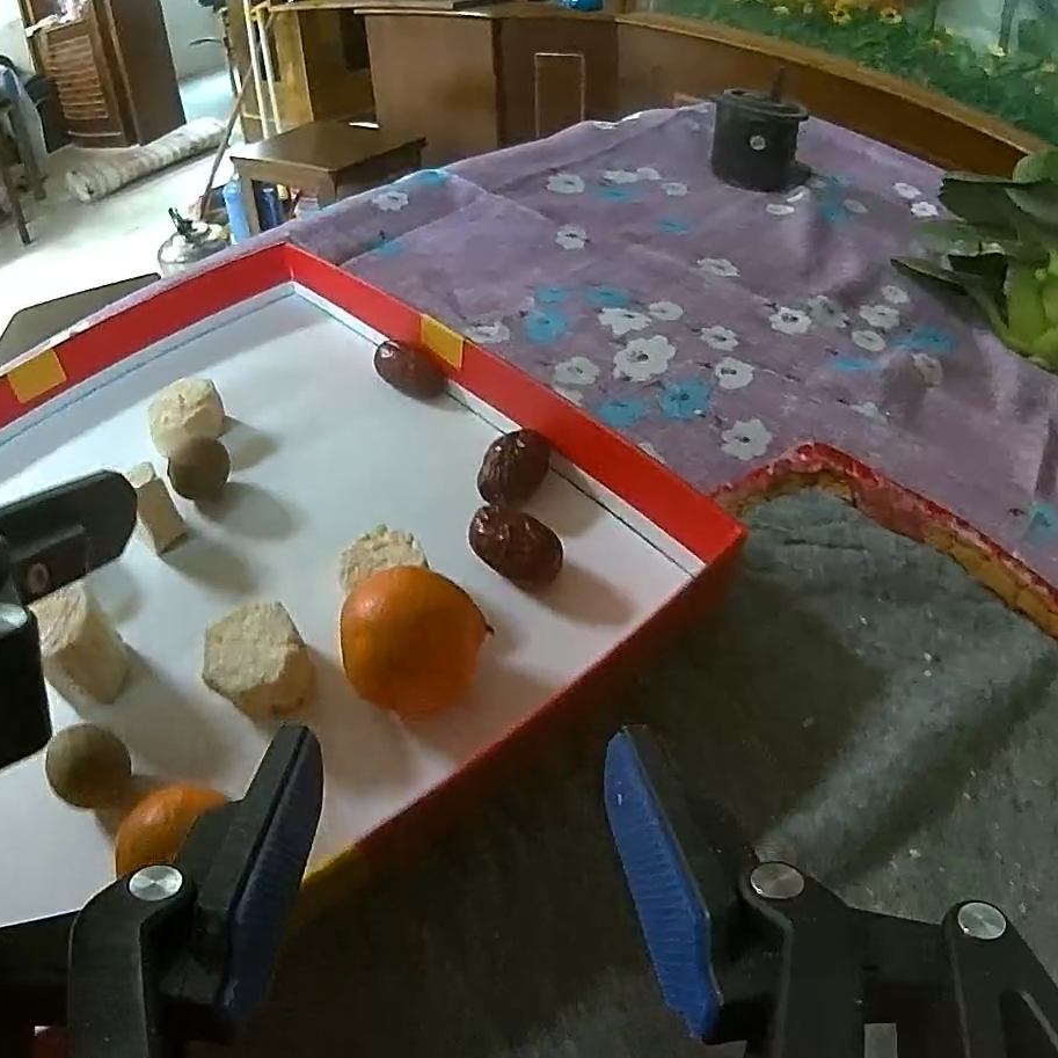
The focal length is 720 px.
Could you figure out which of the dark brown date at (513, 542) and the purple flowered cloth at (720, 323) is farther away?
The purple flowered cloth.
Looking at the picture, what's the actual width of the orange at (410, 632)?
About 0.033 m.
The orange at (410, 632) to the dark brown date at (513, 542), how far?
About 0.051 m.
